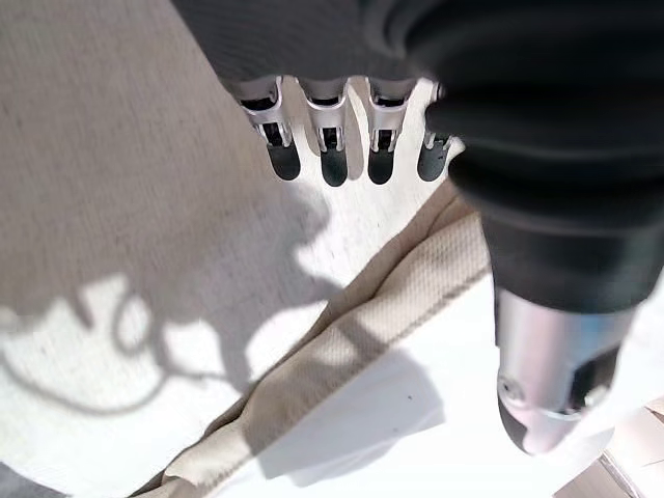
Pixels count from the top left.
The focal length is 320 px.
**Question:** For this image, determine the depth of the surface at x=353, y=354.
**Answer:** approximately 21.4 centimeters

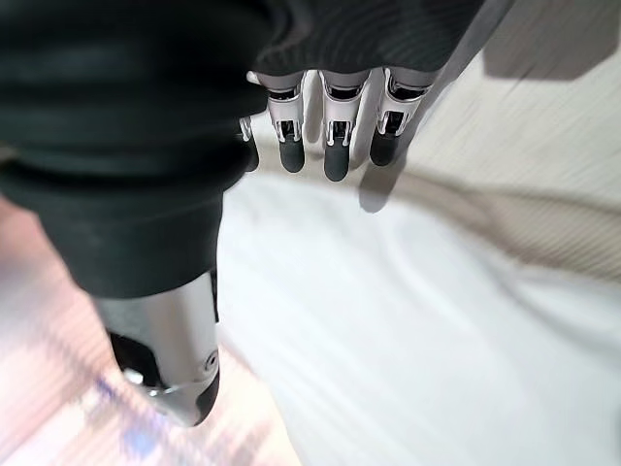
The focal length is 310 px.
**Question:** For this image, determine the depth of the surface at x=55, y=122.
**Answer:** approximately 4.5 centimeters

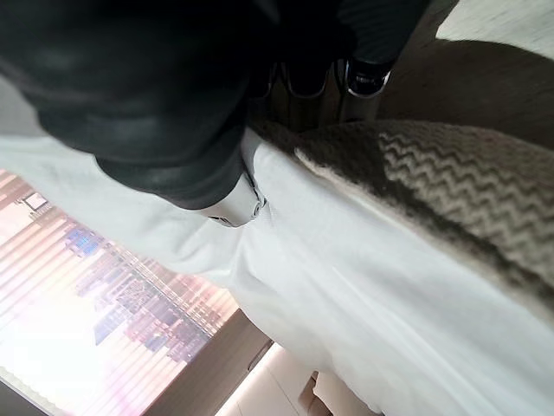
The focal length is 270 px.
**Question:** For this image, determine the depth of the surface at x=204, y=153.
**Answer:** approximately 7.5 centimeters

